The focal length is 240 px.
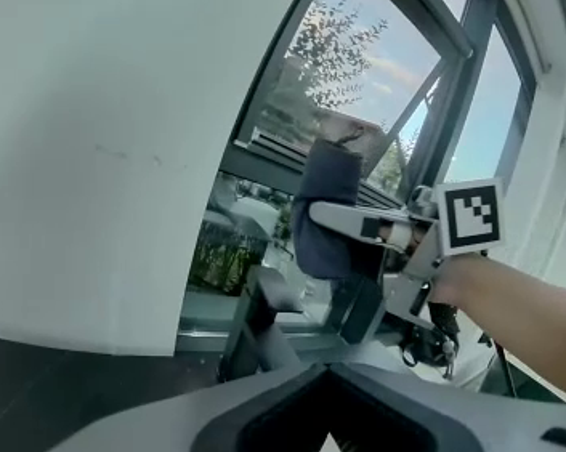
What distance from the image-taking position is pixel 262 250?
0.895m

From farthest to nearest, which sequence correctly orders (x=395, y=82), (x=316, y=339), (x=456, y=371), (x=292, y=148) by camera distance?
(x=456, y=371) → (x=316, y=339) → (x=395, y=82) → (x=292, y=148)

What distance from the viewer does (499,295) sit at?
17.4 centimetres

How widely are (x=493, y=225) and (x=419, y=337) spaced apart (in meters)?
1.328

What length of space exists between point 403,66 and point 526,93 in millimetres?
1353

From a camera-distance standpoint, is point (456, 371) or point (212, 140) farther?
point (456, 371)

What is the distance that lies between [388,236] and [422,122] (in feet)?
2.939

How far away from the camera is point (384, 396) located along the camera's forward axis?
66 mm

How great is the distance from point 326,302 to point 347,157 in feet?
3.330

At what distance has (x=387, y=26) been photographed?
671 millimetres

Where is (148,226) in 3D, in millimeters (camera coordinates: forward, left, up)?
(306, 176, 1)

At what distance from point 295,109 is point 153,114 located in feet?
1.538

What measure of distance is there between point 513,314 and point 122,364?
486 millimetres

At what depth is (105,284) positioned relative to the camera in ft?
0.978

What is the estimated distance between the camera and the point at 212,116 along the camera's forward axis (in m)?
0.299

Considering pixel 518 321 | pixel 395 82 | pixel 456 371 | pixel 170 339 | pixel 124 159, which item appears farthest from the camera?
pixel 456 371

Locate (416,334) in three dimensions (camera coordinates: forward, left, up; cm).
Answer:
(119.1, -76.2, -63.2)

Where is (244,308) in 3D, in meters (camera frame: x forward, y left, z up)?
(0.303, 0.051, -0.105)

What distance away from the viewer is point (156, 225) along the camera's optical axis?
309 millimetres

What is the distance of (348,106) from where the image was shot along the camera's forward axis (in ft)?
2.351

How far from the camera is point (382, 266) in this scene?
24.8cm

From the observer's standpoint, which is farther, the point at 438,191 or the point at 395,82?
the point at 395,82

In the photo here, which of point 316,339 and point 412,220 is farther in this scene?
point 316,339
